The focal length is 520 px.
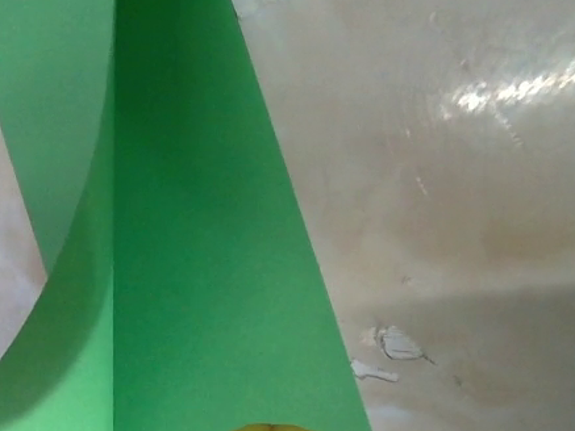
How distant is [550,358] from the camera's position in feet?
0.27

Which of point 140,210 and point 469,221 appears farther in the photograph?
point 140,210

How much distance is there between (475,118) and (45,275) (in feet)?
0.53

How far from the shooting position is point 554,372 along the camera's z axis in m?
0.08

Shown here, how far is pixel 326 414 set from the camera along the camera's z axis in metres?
0.12

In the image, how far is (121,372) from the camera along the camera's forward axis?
15.0 cm

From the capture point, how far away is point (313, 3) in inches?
3.64

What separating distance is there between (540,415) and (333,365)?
0.135ft

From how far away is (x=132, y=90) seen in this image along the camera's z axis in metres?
0.13

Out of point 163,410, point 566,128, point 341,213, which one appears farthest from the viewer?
point 163,410

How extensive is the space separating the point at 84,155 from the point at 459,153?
0.11 meters

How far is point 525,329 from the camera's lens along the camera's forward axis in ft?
0.28

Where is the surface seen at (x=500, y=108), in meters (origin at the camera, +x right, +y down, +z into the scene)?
(0.031, -0.016, 0.079)

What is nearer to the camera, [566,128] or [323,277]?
[566,128]

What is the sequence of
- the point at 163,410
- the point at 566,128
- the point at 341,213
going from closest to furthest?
the point at 566,128, the point at 341,213, the point at 163,410

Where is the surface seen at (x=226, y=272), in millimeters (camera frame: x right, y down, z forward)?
(-15, 14, 124)

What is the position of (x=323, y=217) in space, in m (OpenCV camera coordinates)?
(0.007, 0.001, 0.103)

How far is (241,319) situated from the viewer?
0.408ft

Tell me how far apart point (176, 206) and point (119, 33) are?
1.69 inches

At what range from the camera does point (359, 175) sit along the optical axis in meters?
0.10

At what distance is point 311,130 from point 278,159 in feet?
0.03

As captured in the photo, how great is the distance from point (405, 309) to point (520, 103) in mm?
41

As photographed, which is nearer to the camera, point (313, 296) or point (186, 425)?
point (313, 296)
